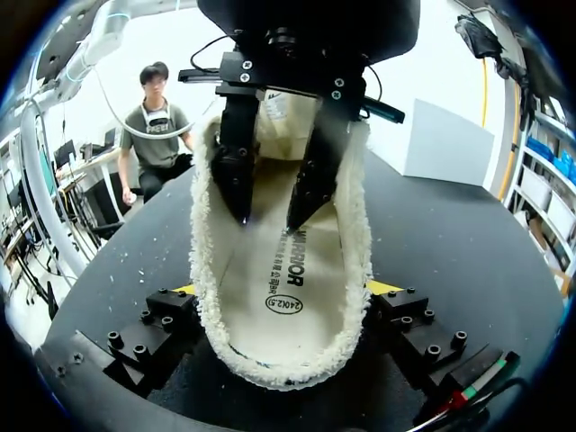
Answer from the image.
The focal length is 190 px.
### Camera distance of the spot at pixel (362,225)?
8.1cm.

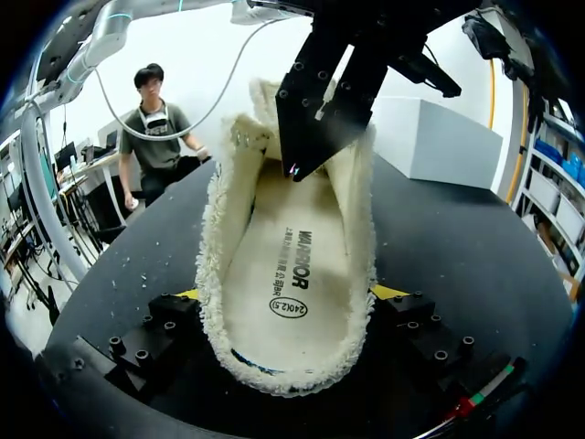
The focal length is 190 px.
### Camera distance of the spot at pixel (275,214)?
13.6cm.

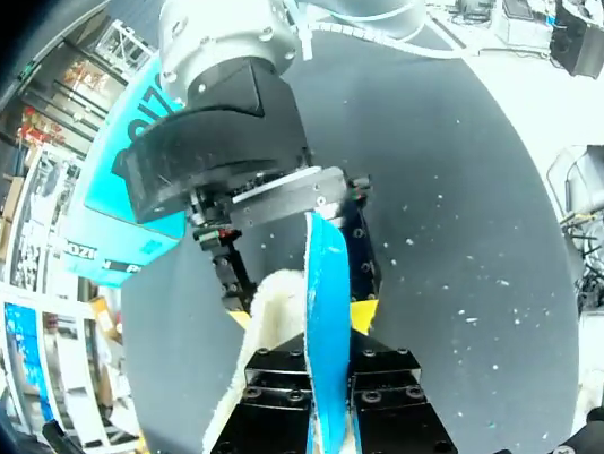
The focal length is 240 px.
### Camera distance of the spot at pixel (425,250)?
16.0cm.

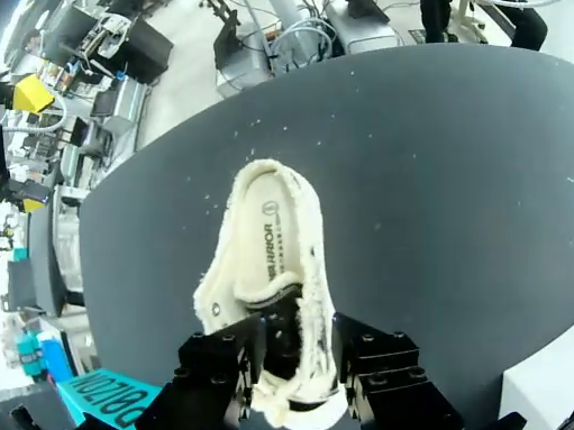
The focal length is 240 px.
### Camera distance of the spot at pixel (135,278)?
31.9cm.

